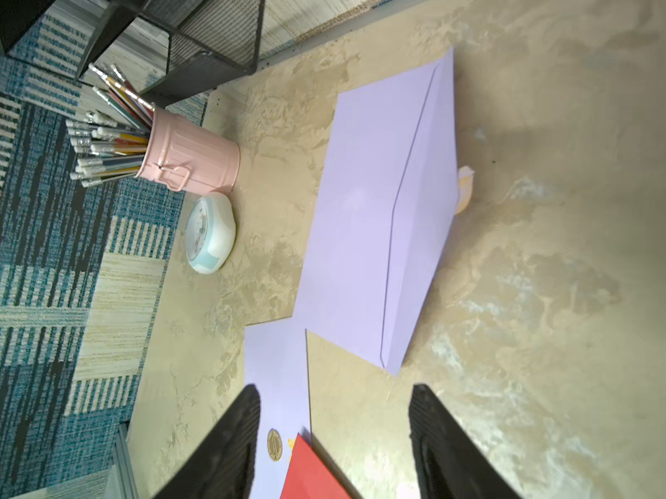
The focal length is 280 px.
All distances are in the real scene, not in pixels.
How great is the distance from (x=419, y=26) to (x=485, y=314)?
0.721 feet

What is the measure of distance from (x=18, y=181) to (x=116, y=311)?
268 millimetres

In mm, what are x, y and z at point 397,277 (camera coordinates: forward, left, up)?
(209, -48, -19)

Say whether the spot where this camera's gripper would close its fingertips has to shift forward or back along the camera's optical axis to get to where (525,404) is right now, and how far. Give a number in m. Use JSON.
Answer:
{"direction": "forward", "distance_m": 0.052}

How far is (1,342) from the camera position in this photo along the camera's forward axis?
0.49 metres

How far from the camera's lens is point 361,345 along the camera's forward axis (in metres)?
0.22

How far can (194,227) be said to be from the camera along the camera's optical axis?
410 mm

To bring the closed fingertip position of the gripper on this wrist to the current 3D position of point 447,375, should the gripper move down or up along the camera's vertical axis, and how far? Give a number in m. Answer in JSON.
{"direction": "down", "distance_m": 0.023}

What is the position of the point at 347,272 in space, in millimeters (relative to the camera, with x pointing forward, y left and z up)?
(243, -12, -18)

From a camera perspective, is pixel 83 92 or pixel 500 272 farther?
pixel 83 92

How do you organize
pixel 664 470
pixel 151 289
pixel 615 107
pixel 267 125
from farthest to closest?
pixel 151 289 > pixel 267 125 > pixel 615 107 > pixel 664 470

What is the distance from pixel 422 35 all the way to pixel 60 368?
784 mm

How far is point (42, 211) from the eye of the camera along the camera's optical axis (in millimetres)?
488

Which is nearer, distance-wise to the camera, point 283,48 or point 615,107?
point 615,107

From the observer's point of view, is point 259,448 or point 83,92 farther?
point 83,92

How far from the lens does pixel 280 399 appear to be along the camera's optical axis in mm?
277

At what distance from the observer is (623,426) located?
123mm

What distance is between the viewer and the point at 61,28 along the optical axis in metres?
0.46

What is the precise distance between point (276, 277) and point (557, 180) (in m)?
0.26

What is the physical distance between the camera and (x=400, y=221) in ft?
0.70

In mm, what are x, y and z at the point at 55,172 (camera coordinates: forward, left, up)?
(489, 483, 125)

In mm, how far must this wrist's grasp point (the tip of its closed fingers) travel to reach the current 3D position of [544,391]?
118

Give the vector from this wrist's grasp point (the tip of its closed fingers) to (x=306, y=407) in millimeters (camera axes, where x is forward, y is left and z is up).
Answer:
(157, 25, -82)

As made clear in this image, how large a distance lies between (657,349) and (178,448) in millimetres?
530

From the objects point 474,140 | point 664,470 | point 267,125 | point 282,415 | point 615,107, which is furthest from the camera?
point 267,125

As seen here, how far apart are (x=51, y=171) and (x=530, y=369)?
705 millimetres

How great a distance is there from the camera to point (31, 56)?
0.44 metres
